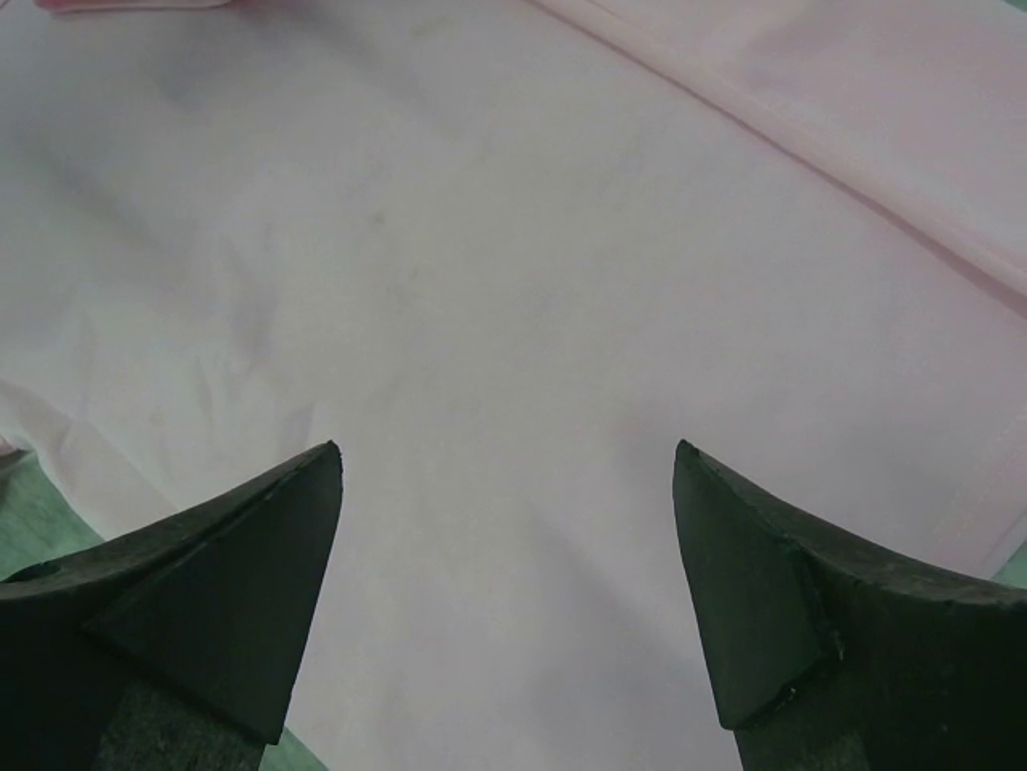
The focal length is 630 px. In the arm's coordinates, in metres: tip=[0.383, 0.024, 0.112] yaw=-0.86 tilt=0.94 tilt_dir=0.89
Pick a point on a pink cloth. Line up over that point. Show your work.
Pink cloth: pixel (901, 97)
Spot straight below the gripper: (576, 440)
Offset right in the picture: about 0.118 m
Offset up in the picture: about 0.122 m
Picture right, in the arm's axes = (cos(yaw), sin(yaw)) = (cos(-0.86), sin(-0.86)) = (0.652, -0.758)
Picture up, in the arm's axes = (-sin(yaw), cos(yaw)) = (0.758, 0.652)
Move = offset right * picture right + offset up * picture up = 0.118 * (0.652, -0.758) + 0.122 * (0.758, 0.652) = (0.169, -0.010) m
New position = tip + move = (0.383, 0.024) + (0.169, -0.010) = (0.552, 0.014) m
Length of the move = sqrt(0.169^2 + (-0.010)^2) = 0.169 m
Lined up before the move (within 0.02 m)? 0.169 >= 0.02, so no
